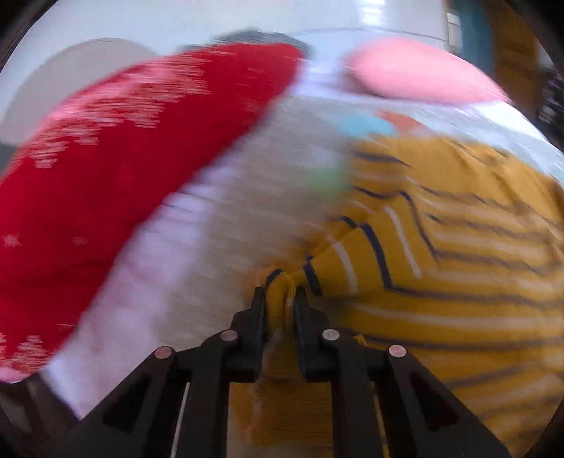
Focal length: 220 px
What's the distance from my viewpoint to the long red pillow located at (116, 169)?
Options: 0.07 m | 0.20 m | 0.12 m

0.20 m

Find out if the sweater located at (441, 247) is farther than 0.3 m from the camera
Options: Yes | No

No

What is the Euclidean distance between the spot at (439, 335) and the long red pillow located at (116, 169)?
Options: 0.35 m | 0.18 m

0.35 m

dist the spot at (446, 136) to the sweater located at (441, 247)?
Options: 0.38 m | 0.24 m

0.24 m

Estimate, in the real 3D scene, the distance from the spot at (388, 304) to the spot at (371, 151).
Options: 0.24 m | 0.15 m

0.15 m

